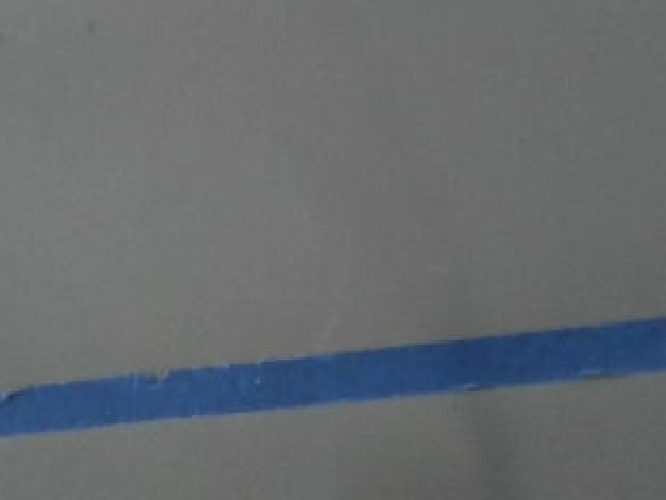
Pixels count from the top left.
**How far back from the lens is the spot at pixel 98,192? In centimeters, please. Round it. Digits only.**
21

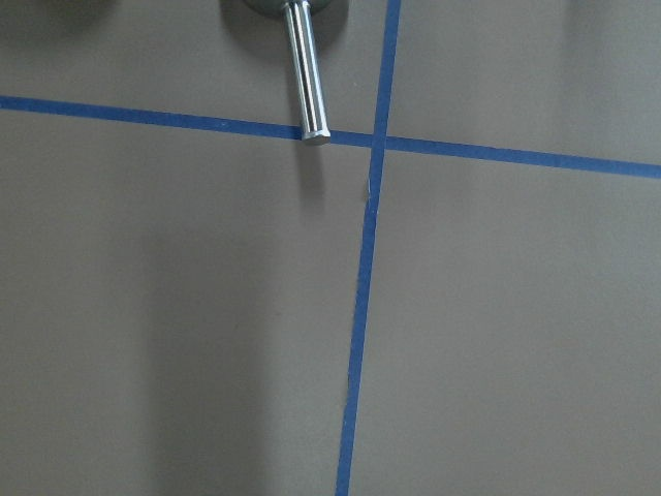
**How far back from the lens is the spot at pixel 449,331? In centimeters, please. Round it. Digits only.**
36

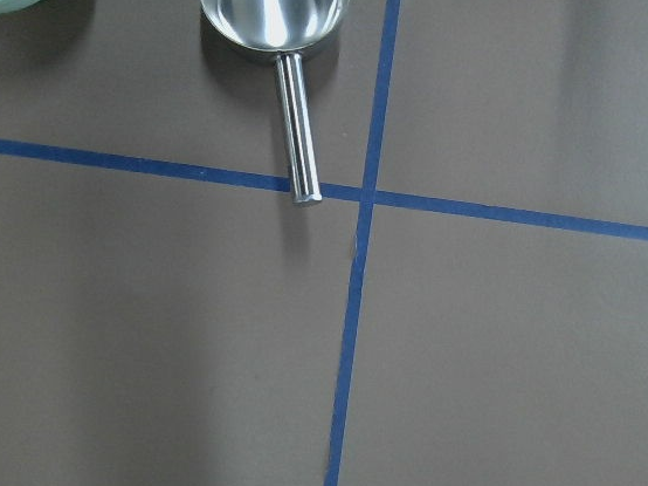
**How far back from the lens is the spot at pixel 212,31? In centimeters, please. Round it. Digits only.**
38

